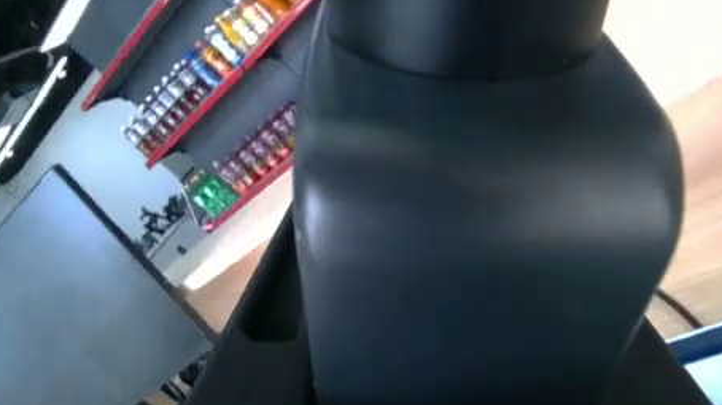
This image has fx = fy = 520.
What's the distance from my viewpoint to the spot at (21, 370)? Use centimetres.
Its depth is about 71.3 centimetres.
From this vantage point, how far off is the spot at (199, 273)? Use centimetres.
Maybe 64.9 centimetres.
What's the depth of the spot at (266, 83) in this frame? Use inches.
85.8 inches, roughly.
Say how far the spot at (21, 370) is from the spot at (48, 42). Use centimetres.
About 437.1 centimetres, straight-line.
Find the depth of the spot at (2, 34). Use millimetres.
It's 3966 millimetres away.
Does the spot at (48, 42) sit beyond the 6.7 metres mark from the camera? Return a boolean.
False
